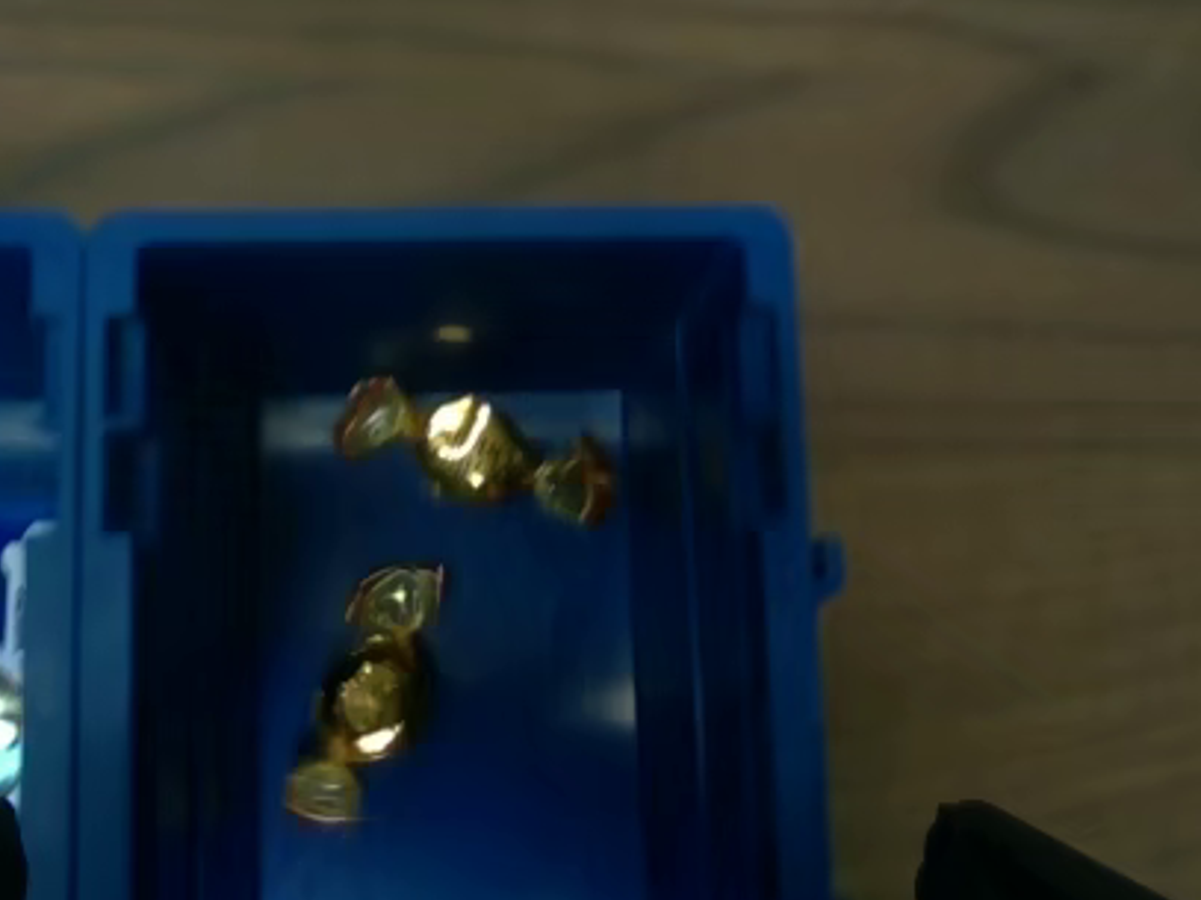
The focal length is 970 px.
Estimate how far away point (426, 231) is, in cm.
13.8
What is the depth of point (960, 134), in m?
0.236
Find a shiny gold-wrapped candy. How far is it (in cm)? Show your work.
Position in the image: (476, 455)
Edge pixels: (347, 404), (611, 501)
Span in pixels = sqrt((611 - 347)^2 + (501 - 404)^2) = 281 px
True span: about 6.1 cm
Distance = focal length * true span / span in pixels = 970 * 6.1 / 281 = 21.1 cm
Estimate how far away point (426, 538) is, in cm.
21.0
